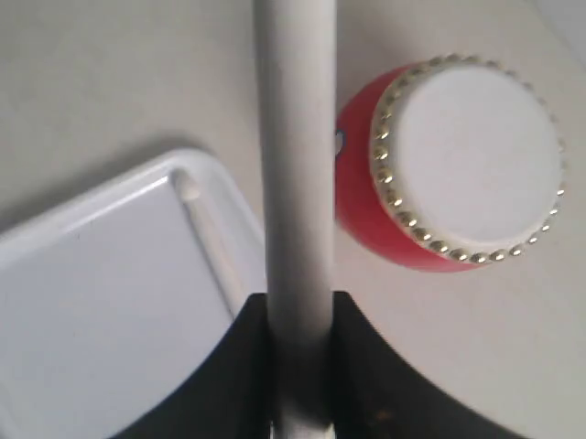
what depth is the drum at (458, 165) at
Round it. Answer in a sentence.

In camera coordinates, the drum at (458, 165) has a depth of 25 centimeters.

What's the camera's distance to pixel (383, 399)? Round it. Answer in a sentence.

In camera coordinates, pixel (383, 399) has a depth of 7 centimeters.

At what distance from the camera does the tray at (92, 312) appear? Round it. Answer in a sentence.

The tray at (92, 312) is at a depth of 29 centimeters.

Can you measure pixel (93, 338) to the drum at (458, 165)? Round it. Answer in a sentence.

Going straight from pixel (93, 338) to the drum at (458, 165) covers 24 centimeters.

